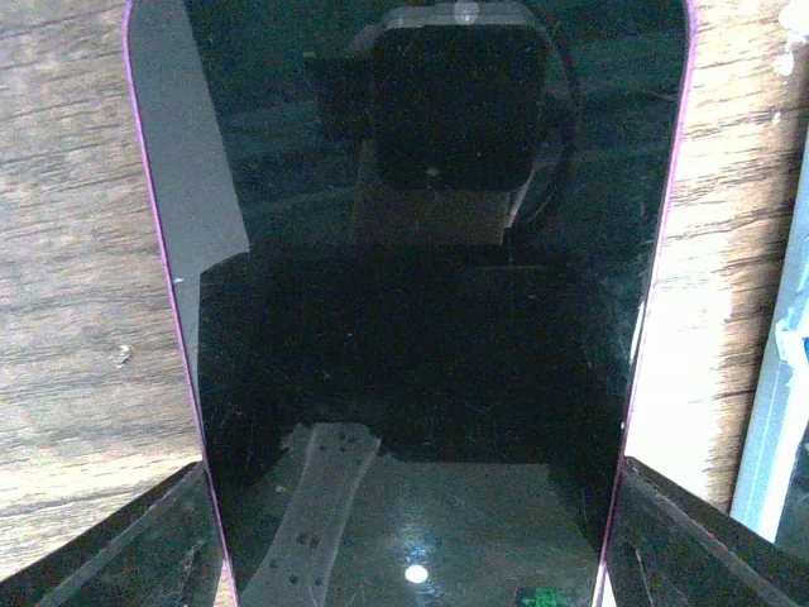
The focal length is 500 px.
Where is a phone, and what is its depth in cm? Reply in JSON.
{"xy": [408, 195], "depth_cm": 6.7}
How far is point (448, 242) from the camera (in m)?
0.068
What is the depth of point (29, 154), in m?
0.086
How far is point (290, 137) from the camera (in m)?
0.065
